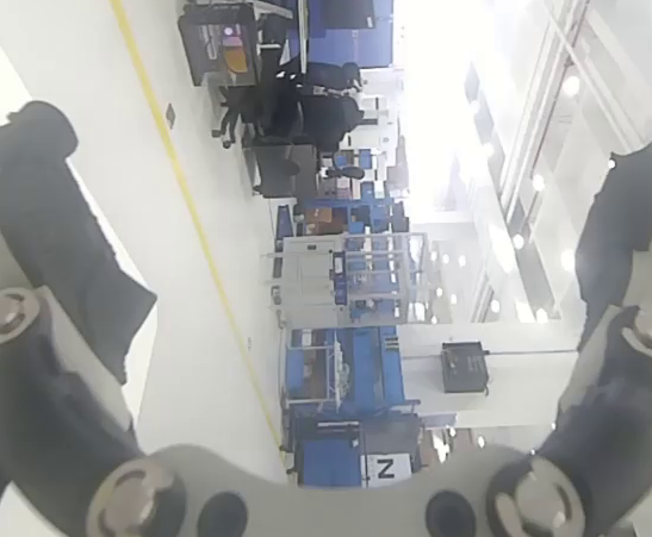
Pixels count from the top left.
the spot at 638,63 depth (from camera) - 184 inches
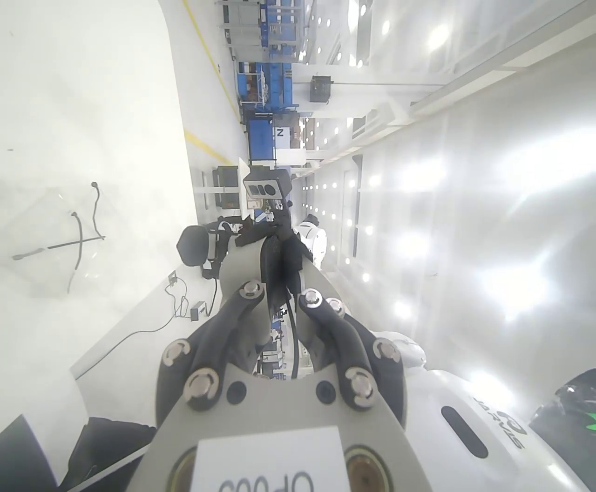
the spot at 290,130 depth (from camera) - 242 inches
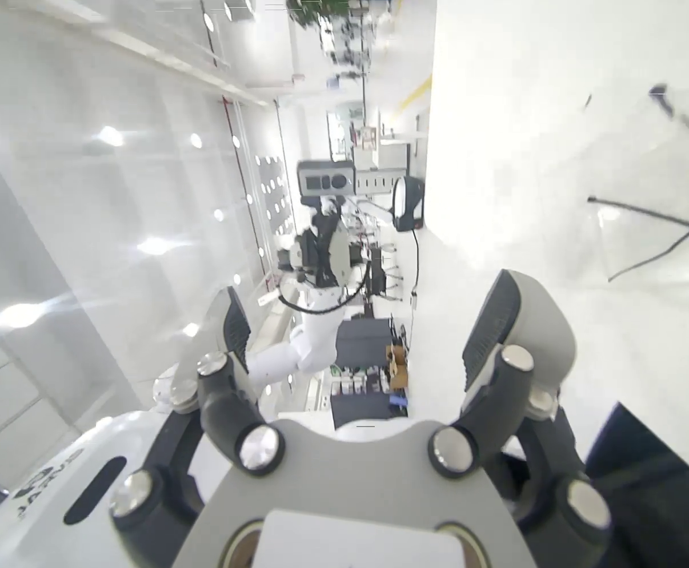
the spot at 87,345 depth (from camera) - 160 inches
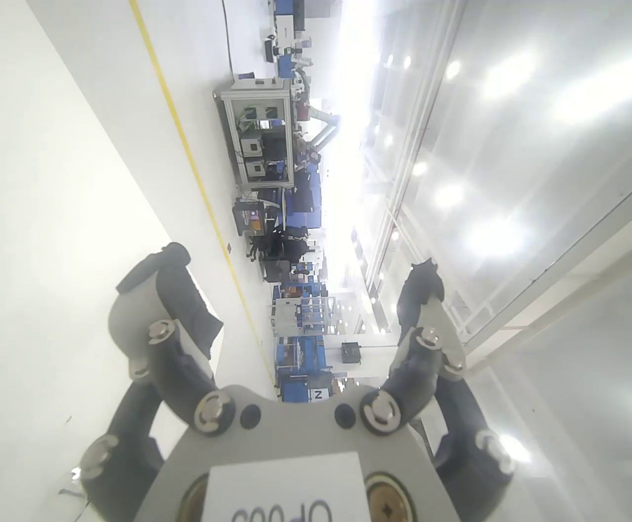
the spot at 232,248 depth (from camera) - 120 inches
